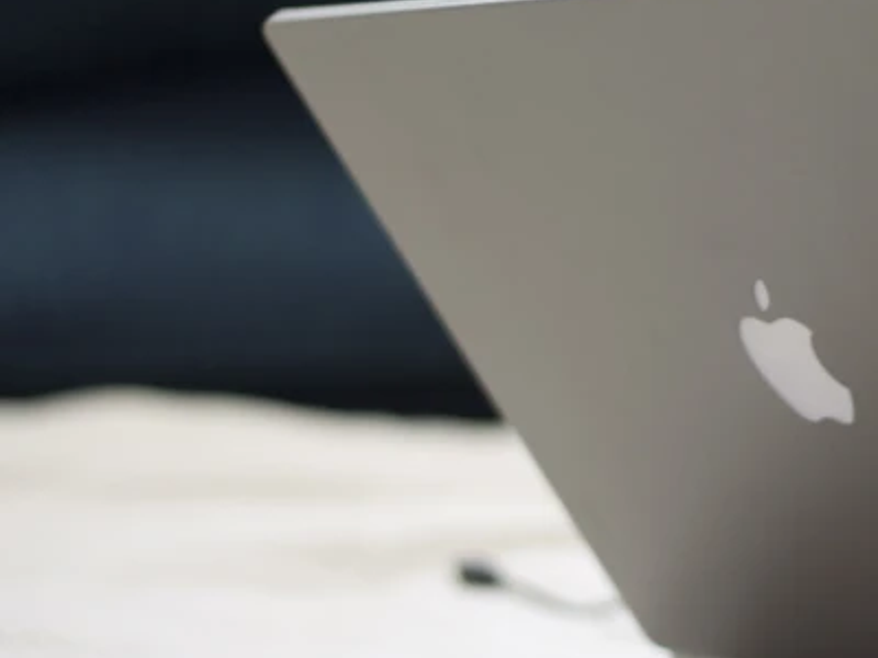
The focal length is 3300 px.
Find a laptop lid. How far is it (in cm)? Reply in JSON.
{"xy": [854, 343], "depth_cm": 86.9}
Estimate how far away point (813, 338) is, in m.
0.879
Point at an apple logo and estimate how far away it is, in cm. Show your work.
Location: (793, 365)
Edge pixels: (753, 286), (843, 424)
Apparent size = sqrt((843 - 753)^2 + (424 - 286)^2) = 165 px
Real size ≈ 4.5 cm
Depth = focal length * real size / apparent size = 3300 * 4.5 / 165 = 90.0 cm
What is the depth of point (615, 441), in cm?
99.8
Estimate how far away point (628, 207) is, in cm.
90.6
